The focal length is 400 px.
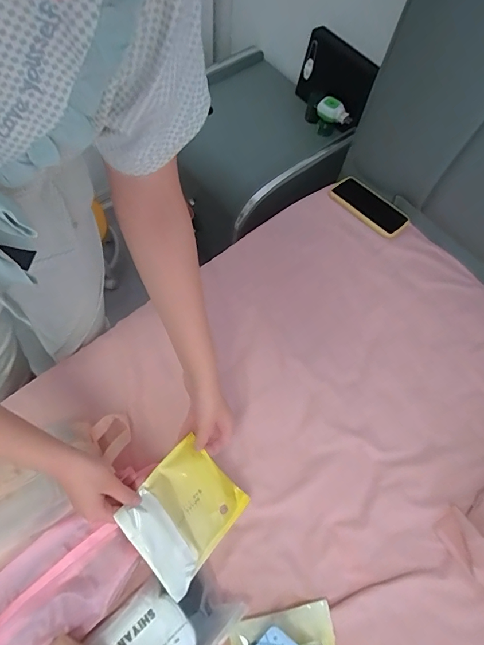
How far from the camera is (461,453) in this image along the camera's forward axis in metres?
0.632

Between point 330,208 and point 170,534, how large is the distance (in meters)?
0.678

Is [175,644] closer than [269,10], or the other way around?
[175,644]

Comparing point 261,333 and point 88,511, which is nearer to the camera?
point 88,511

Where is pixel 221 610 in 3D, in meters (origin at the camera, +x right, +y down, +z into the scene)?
(-0.027, 0.382, 0.527)

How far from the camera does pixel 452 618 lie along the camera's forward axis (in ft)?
1.817

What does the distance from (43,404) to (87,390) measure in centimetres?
6.7

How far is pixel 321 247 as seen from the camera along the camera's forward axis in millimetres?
800

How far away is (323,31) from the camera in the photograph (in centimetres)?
100.3

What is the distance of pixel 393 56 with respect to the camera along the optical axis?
70.1 cm

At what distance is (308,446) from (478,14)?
0.690m

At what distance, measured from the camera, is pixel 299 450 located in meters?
0.638

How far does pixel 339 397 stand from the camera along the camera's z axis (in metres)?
0.676

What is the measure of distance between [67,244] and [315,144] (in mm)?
890

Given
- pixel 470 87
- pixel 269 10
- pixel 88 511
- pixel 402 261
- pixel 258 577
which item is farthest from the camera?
pixel 269 10

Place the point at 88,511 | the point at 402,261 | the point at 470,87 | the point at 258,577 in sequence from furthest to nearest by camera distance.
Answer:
the point at 402,261, the point at 470,87, the point at 258,577, the point at 88,511

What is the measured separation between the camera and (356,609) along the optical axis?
55.2cm

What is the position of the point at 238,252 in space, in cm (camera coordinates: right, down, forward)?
(-0.7, -13.7, 78.4)

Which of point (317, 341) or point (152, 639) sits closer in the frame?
point (152, 639)

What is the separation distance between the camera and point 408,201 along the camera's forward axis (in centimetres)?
84.0

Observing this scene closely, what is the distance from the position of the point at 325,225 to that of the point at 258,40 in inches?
29.47

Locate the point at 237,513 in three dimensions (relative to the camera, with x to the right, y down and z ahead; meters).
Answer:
(-0.006, 0.267, 0.554)

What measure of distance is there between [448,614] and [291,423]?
0.333 metres
